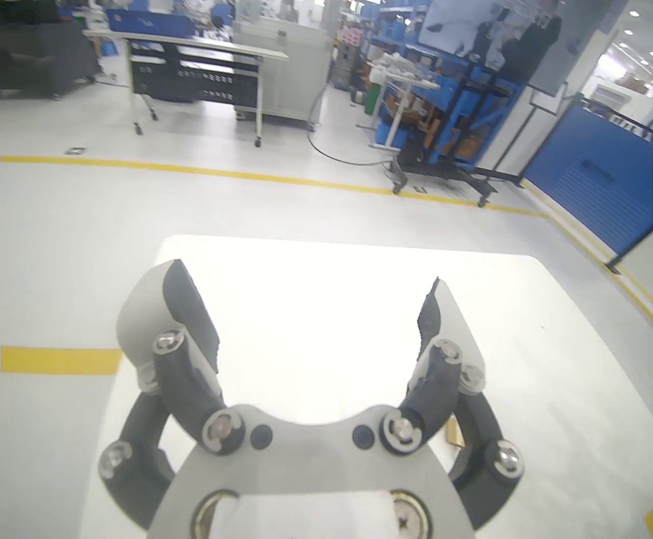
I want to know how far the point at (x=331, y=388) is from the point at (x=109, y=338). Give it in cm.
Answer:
105.2 cm
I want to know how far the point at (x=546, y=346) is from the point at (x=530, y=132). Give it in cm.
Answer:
336.4 cm
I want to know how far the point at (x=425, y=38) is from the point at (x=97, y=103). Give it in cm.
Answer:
323.6 cm
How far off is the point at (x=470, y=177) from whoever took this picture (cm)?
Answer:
233.9 cm
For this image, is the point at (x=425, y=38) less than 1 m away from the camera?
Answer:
no
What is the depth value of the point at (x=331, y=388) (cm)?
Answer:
35.2 cm
